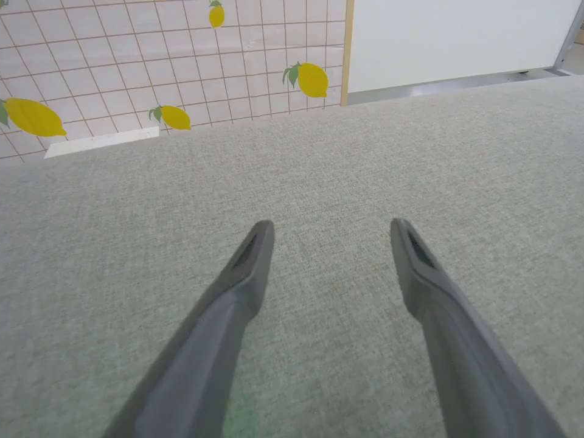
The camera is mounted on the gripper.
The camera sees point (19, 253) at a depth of fourteen centimetres.
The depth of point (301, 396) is nine centimetres.
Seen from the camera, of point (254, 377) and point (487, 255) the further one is point (487, 255).
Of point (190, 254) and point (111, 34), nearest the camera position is point (190, 254).
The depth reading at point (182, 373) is six centimetres.
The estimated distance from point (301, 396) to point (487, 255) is nine centimetres.
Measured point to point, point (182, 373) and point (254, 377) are four centimetres apart.
